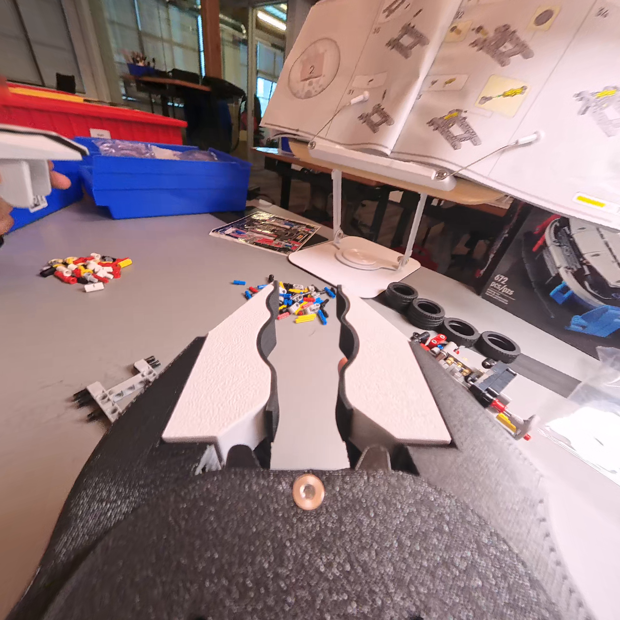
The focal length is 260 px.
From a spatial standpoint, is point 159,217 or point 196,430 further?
point 159,217

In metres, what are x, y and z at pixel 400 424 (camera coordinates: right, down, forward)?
(0.023, 0.029, 0.066)

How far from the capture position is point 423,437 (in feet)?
0.207

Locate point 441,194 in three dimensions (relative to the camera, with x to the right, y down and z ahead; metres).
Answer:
(0.161, -0.141, 0.318)

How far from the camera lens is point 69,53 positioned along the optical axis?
4.988 m

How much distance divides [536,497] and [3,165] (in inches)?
19.49

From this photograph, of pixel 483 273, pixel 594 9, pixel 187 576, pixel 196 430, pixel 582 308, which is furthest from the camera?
pixel 483 273

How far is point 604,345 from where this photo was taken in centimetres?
32.5

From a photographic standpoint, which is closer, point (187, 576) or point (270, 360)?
point (187, 576)

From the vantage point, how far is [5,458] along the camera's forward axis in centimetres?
15.6

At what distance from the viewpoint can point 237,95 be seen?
291.7cm

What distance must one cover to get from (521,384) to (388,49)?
434 mm

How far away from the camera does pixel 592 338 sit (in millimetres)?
331

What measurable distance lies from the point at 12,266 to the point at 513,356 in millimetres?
593

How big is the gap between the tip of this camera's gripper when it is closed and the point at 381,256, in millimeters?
379

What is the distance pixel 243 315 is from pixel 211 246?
0.377m

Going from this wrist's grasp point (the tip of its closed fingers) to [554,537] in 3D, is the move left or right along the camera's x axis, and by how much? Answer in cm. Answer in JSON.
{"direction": "right", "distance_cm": 15.4}

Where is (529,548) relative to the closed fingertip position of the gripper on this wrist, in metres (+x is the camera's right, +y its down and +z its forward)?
(0.039, 0.056, -0.107)

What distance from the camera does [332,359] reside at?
26.3cm

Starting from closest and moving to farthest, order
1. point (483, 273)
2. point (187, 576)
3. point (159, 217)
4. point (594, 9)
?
point (187, 576) → point (594, 9) → point (483, 273) → point (159, 217)

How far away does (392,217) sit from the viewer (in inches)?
99.17

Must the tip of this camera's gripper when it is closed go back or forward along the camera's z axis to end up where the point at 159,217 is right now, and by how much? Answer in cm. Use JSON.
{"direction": "forward", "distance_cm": 35.7}

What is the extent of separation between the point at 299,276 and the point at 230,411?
0.339 m

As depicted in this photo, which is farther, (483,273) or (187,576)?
(483,273)

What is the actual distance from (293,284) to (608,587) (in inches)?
14.05

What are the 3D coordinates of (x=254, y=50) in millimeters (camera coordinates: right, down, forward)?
(-1004, -4678, 4690)

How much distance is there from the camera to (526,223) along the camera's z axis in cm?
36.3
